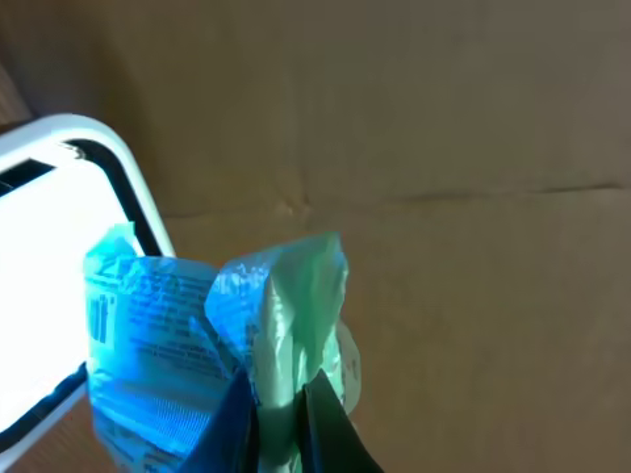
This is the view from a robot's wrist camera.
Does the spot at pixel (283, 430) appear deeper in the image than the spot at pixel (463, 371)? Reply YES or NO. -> NO
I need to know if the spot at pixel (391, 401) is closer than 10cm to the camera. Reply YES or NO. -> NO
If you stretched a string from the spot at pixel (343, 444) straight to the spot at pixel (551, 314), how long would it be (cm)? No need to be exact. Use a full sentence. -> As the crow flies, the spot at pixel (343, 444) to the spot at pixel (551, 314) is 20cm.
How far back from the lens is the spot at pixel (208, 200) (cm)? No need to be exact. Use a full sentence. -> As far as I can tell, the spot at pixel (208, 200) is 23cm from the camera.
